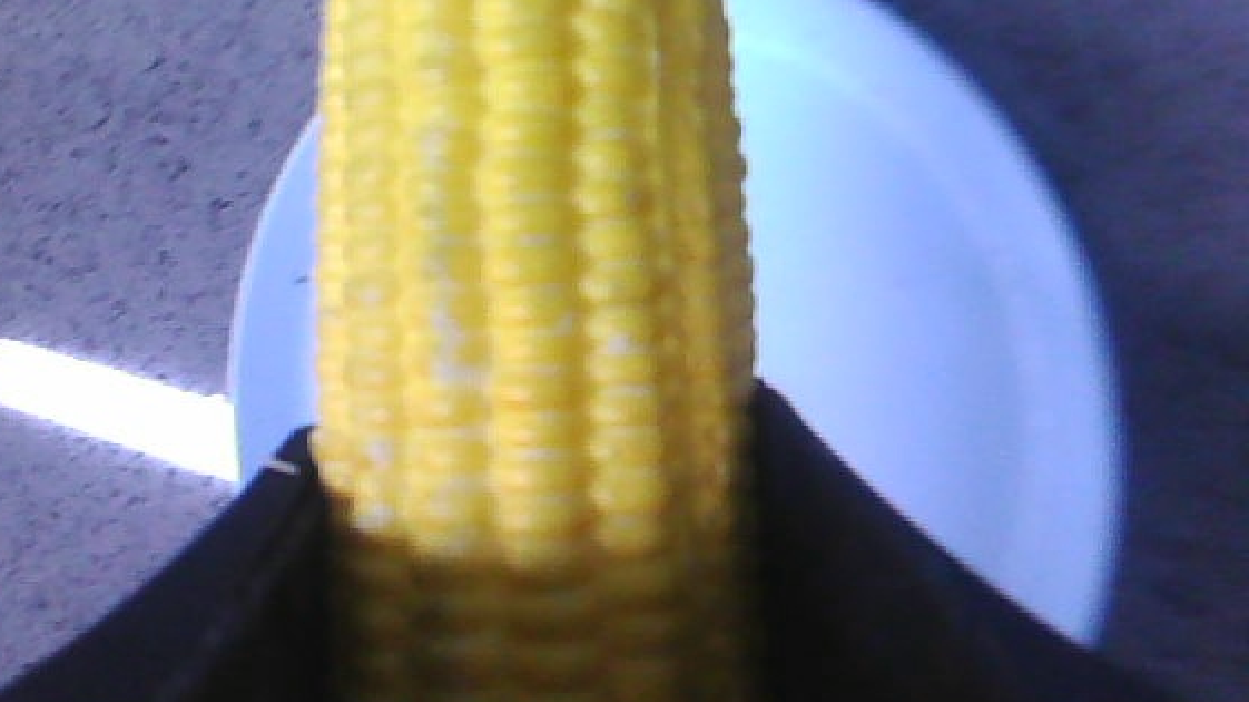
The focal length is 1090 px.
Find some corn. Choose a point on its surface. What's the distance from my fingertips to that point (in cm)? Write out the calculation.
Where the fingertips would meet: at (557, 504), depth ≈ 11.7 cm
Corn: at (539, 328), depth ≈ 9.2 cm
Forward = object depth − fingertip depth = 9.2 − 11.7 = -2.5 cm
Right of the fingertips ≈ -0.2 cm
Down from the fingertips ≈ -2.1 cm
Distance = √(forward² + right² + down²) = √((-2.5)² + (-0.2)² + (-2.1)²) = 3.3 cm
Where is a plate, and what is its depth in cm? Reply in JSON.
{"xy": [929, 319], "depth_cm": 19.7}
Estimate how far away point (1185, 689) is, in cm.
17.3
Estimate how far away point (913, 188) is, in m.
0.199
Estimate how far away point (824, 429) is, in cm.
20.5
